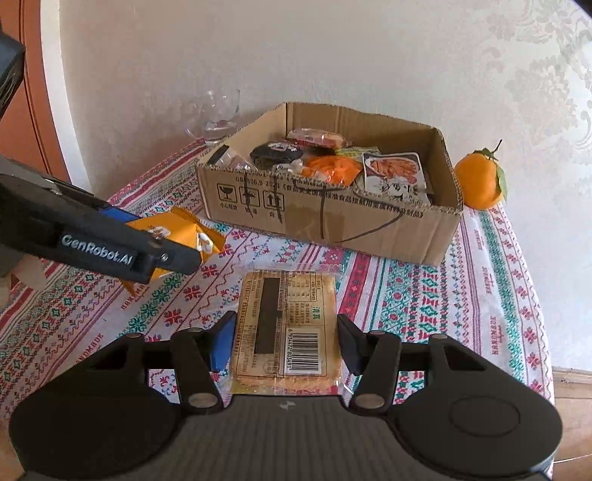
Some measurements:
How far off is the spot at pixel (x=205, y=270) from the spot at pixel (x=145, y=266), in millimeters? Around 134mm.
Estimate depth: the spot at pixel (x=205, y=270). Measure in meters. I'd estimate 0.242m.
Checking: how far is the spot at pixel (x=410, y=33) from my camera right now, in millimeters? Looks like 309mm.
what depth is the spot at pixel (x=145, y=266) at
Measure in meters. I'd estimate 0.110m.
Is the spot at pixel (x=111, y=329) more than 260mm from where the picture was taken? no
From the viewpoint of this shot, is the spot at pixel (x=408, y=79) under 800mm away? yes
